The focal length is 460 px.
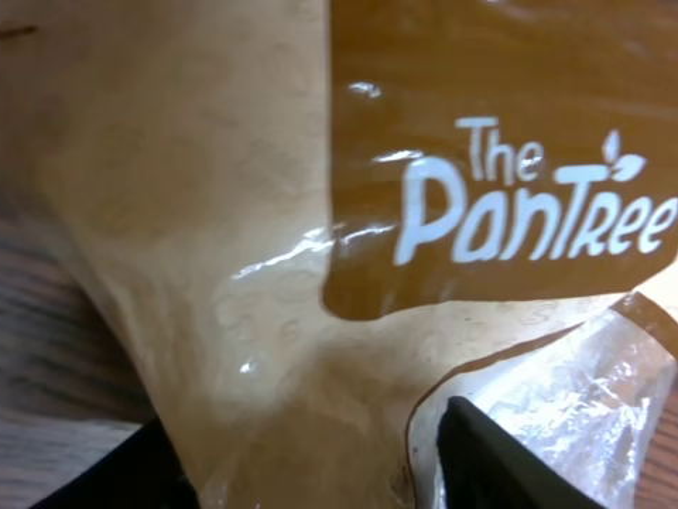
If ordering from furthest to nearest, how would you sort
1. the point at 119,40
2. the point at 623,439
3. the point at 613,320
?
the point at 623,439 → the point at 613,320 → the point at 119,40

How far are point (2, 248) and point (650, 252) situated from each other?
0.469 feet

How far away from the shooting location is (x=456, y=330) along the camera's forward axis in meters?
0.101

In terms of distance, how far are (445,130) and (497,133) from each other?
12 millimetres

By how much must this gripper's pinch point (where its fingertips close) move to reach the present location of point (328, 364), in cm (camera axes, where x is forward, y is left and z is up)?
(-1.0, -0.3, 1.4)

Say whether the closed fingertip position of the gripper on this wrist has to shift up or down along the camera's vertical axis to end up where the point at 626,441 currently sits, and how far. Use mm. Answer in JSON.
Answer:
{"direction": "down", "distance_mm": 25}

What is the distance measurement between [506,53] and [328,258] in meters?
0.050

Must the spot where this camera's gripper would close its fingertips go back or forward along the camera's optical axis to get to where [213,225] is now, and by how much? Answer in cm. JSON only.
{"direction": "back", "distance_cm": 2.3}

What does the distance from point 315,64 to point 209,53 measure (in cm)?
1.6

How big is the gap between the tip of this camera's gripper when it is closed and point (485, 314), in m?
0.044

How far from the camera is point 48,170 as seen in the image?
0.065m

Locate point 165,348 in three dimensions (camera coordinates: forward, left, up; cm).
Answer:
(7.4, 2.8, -1.5)

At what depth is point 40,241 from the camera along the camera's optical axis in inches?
2.82

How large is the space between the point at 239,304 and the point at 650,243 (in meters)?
0.106

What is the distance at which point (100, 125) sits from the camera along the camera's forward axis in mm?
64

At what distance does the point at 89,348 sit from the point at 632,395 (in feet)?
0.479

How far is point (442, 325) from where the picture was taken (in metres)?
0.099

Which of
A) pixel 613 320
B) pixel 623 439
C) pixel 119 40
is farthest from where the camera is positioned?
pixel 623 439

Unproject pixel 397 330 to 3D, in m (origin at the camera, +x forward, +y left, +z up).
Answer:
(0.094, -0.012, -0.015)

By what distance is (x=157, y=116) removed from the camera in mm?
65

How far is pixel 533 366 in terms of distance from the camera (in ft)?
0.385

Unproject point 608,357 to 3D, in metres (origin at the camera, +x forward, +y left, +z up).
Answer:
(0.129, -0.074, -0.028)

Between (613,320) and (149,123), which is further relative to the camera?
(613,320)

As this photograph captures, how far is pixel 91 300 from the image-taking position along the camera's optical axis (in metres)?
0.078

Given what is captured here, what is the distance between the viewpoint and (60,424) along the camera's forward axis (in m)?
0.085

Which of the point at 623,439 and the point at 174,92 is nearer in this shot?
the point at 174,92

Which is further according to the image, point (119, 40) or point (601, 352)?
point (601, 352)
